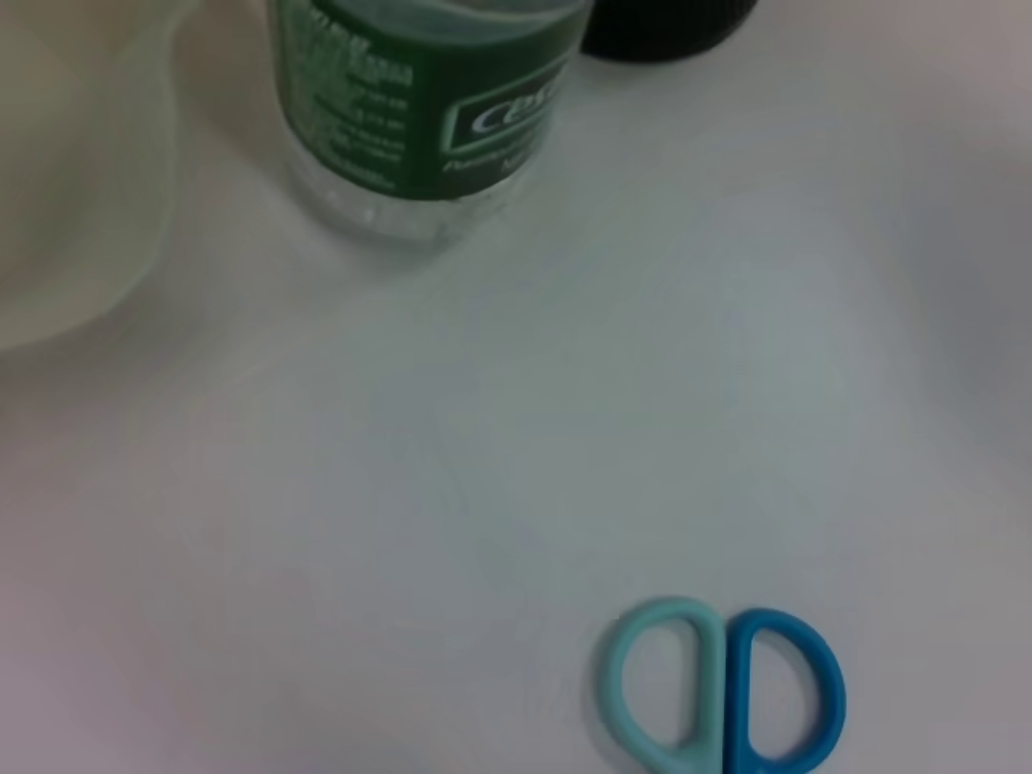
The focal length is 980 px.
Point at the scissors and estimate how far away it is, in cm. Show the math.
Position in the image: (726, 652)
Edge pixels: (597, 686), (844, 686)
Apparent size = 844 - 597 = 247 px
Physical size ≈ 5.4 cm
Distance from the camera = focal length × physical size / apparent size = 980 × 5.4 / 247 = 21.4 cm
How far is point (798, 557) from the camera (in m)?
0.223
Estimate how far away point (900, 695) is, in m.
0.218
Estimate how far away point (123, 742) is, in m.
0.192
